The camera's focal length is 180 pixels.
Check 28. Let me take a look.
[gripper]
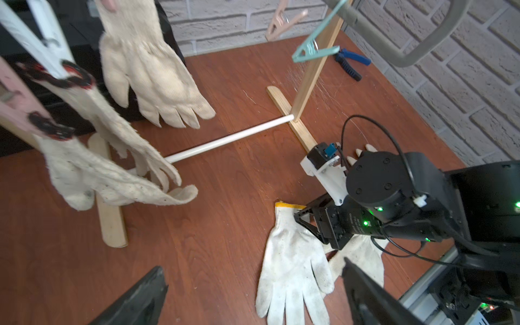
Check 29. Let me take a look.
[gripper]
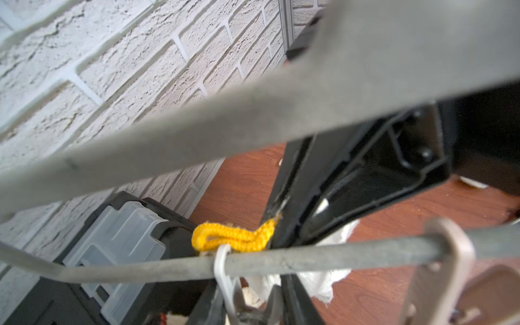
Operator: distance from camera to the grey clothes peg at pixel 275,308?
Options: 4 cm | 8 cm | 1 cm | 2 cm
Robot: 8 cm
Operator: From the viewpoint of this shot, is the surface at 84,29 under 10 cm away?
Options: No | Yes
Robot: No
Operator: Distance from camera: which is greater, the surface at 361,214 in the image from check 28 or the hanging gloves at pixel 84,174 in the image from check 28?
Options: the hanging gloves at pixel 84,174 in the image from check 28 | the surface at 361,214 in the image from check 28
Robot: the surface at 361,214 in the image from check 28
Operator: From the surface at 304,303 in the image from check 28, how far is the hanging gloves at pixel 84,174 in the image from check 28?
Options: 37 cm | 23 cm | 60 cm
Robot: 37 cm
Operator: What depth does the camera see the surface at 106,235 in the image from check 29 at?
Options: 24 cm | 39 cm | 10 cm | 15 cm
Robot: 24 cm
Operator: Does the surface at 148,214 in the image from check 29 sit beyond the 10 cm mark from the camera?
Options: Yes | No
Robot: Yes
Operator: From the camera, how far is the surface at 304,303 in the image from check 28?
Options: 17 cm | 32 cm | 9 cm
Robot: 32 cm
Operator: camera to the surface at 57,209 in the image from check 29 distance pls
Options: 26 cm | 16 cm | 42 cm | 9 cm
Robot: 26 cm
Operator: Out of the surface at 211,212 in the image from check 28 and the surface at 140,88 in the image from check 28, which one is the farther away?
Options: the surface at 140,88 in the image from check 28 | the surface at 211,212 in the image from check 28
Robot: the surface at 211,212 in the image from check 28
